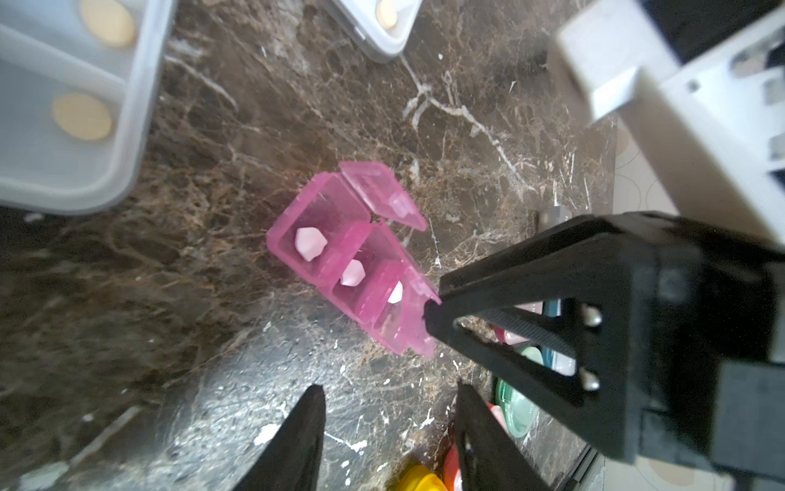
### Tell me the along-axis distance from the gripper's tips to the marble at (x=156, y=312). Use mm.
12mm.

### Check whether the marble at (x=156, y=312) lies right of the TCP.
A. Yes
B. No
B

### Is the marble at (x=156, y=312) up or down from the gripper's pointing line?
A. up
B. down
A

